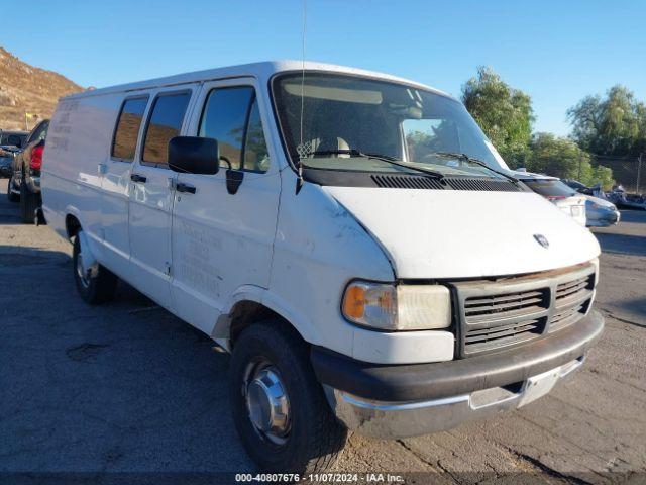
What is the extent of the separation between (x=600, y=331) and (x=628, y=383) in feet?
5.06

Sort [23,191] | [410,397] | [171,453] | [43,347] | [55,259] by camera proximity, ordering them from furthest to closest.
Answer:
[23,191], [55,259], [43,347], [171,453], [410,397]

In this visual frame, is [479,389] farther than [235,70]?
No

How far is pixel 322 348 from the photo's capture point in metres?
2.53

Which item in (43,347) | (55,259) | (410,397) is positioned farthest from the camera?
(55,259)

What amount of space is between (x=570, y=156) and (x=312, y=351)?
30136 millimetres

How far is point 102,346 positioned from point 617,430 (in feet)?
13.2

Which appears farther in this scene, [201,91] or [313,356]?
[201,91]

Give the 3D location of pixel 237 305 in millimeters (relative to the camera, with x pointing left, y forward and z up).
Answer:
(491, 3166, -363)

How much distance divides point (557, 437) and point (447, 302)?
1.74 metres

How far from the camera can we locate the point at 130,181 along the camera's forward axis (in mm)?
4516

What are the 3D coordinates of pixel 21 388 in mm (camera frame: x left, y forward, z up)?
(2128, 3883, -1030)

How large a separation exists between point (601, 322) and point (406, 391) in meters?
1.70

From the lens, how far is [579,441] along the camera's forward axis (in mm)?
3520

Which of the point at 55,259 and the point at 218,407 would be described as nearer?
the point at 218,407

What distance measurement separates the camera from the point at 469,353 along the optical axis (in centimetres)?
255

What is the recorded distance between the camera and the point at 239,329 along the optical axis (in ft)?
11.0

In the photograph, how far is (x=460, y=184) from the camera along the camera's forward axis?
327 cm

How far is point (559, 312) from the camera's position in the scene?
9.73ft

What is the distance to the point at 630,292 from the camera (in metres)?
7.61

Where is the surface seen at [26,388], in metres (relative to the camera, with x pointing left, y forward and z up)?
(2.09, 3.89, -1.03)

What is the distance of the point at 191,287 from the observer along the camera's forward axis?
3.71 m

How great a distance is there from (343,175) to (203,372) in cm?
220
